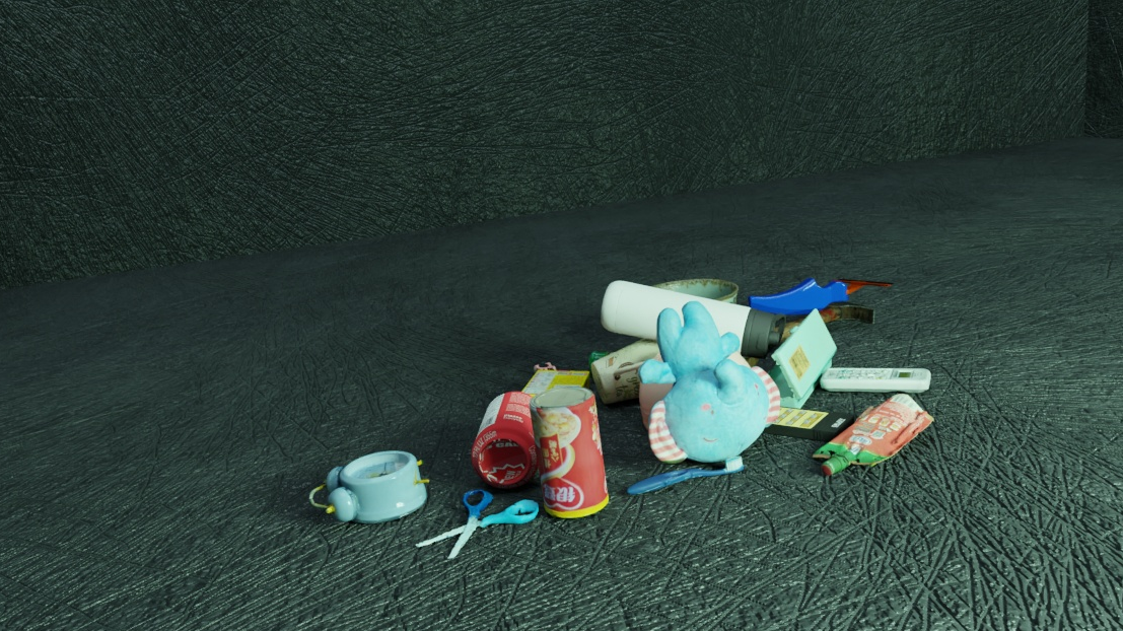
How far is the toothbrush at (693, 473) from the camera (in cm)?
98.7
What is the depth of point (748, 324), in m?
1.189
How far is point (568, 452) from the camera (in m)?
0.911
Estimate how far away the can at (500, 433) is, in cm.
106.9
